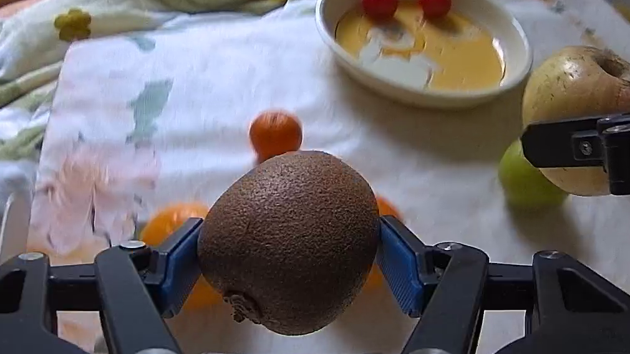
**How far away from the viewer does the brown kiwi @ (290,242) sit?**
I'd say 11.9 centimetres.

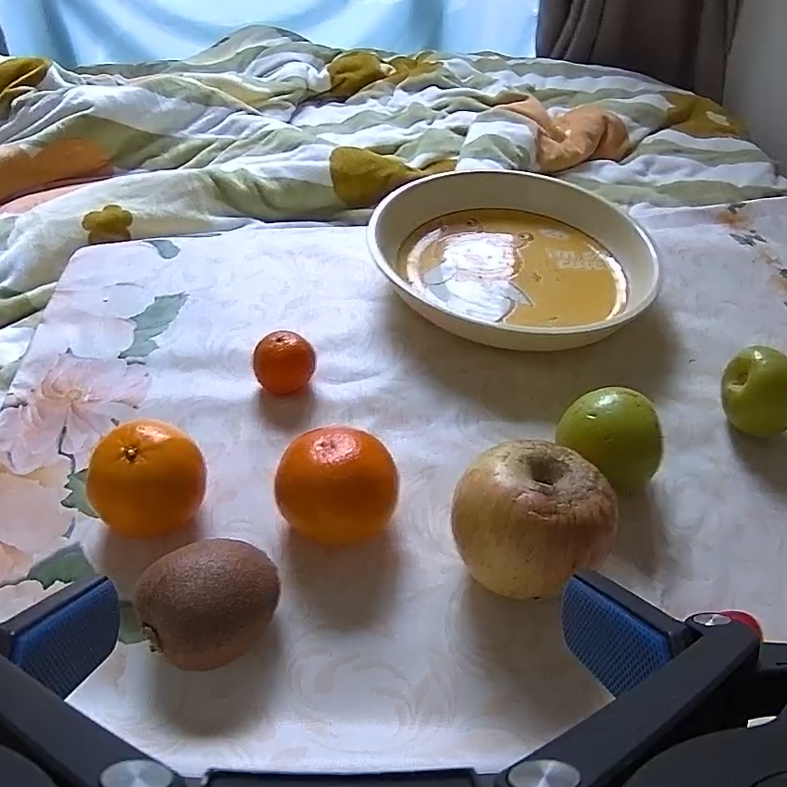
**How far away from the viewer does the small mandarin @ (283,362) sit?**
I'd say 37.9 centimetres.

